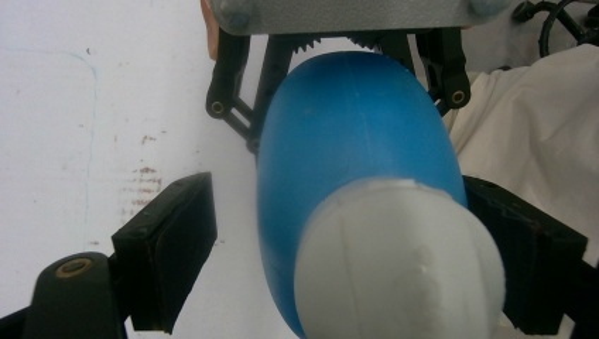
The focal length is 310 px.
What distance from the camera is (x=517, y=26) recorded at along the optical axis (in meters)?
1.022

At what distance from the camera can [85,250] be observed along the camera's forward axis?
322 mm

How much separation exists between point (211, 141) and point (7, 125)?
8.55 inches

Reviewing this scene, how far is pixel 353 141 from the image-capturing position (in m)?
0.050

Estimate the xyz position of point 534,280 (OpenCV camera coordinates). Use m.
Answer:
(0.057, 0.027, 0.074)

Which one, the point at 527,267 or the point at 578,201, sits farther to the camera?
the point at 578,201

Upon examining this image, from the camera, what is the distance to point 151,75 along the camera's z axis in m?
0.326

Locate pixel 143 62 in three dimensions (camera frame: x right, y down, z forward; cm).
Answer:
(-16.7, -11.5, 32.6)

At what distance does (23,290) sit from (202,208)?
0.352 m

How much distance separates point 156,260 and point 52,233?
1.098ft

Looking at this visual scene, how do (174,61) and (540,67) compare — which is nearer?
(174,61)

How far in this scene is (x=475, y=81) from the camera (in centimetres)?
44.6

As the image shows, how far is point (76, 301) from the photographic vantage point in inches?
2.53

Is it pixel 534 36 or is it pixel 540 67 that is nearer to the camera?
pixel 540 67

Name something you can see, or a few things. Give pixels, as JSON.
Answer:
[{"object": "bottle", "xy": [353, 163]}]

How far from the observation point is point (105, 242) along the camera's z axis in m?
0.323

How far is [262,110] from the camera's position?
10.9cm

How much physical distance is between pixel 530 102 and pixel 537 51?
34.13 inches
